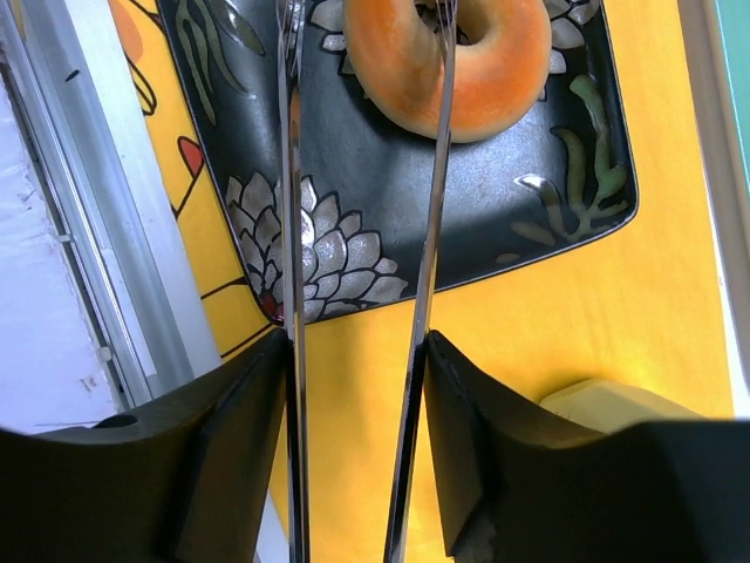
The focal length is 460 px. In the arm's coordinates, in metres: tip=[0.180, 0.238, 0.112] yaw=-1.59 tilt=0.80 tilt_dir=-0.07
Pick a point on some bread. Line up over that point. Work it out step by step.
Bread: at (498, 88)
Where the gripper would land: (354, 308)
Offset right in the picture ≈ 0.060 m
Offset up in the picture ≈ 0.096 m
Picture right, in the arm's axes = (cos(yaw), sin(yaw)) = (cos(-1.59), sin(-1.59)) = (-0.019, -1.000)
Picture up, in the arm's axes = (-sin(yaw), cos(yaw)) = (1.000, -0.019)
Move = offset right * picture right + offset up * picture up = 0.060 * (-0.019, -1.000) + 0.096 * (1.000, -0.019) = (0.095, -0.062) m
Goal = tip + move = (0.180, 0.238) + (0.095, -0.062) = (0.275, 0.176) m
Distance to move = sqrt(0.095^2 + (-0.062)^2) = 0.113 m
Lined up already (within 0.02 m)? 0.113 >= 0.02, so no
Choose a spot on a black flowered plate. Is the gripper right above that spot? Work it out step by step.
Black flowered plate: at (387, 212)
Where the gripper would land: (354, 308)
Offset right in the picture ≈ 0.016 m
Offset up in the picture ≈ 0.047 m
Picture right, in the arm's axes = (cos(yaw), sin(yaw)) = (cos(-1.59), sin(-1.59)) = (-0.019, -1.000)
Picture up, in the arm's axes = (-sin(yaw), cos(yaw)) = (1.000, -0.019)
Move = offset right * picture right + offset up * picture up = 0.016 * (-0.019, -1.000) + 0.047 * (1.000, -0.019) = (0.047, -0.017) m
Goal = tip + move = (0.180, 0.238) + (0.047, -0.017) = (0.227, 0.221) m
Distance to move = sqrt(0.047^2 + (-0.017)^2) = 0.050 m
Lined up (within 0.02 m)? 0.050 >= 0.02, so no
